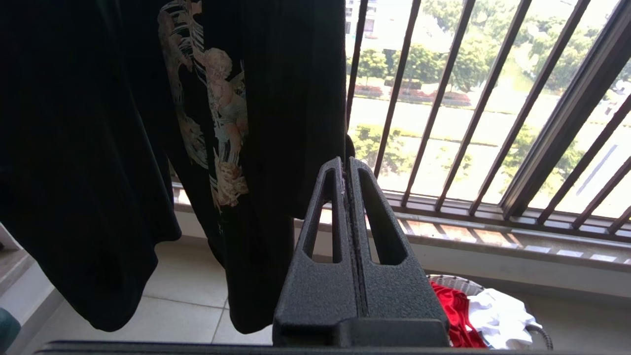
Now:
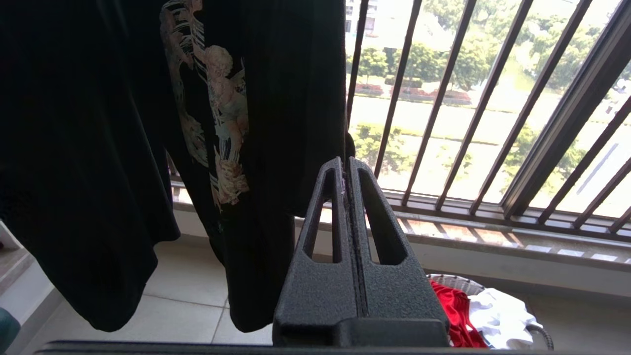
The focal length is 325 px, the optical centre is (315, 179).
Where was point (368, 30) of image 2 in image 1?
[367, 32]
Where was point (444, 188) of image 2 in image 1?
[443, 189]
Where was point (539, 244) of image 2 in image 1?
[538, 244]
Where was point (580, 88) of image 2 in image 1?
[579, 90]
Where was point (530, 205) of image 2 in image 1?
[529, 205]
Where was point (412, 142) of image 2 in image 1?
[412, 143]
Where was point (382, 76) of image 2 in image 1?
[381, 78]
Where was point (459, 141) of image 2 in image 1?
[458, 142]
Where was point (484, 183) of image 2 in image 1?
[483, 184]
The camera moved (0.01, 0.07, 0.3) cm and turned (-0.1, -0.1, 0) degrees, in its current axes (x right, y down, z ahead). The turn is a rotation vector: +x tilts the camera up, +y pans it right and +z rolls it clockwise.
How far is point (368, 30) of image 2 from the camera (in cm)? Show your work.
Same point in image 1: (367, 32)
Lens distortion: small
Corrected for the turn = (367, 32) rotated by (0.1, 0.1, 0) degrees = (368, 31)
Shift in y = 31 - 30 = 1 px, too small to triangulate
Depth by eye ≈ 85.1 cm
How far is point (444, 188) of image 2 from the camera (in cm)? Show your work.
Same point in image 1: (443, 189)
Lens distortion: small
Corrected for the turn = (443, 189) rotated by (0.1, 0.1, 0) degrees = (444, 188)
Shift in x = 444 - 444 = 0 px, too small to triangulate
Depth by eye ≈ 112.1 cm
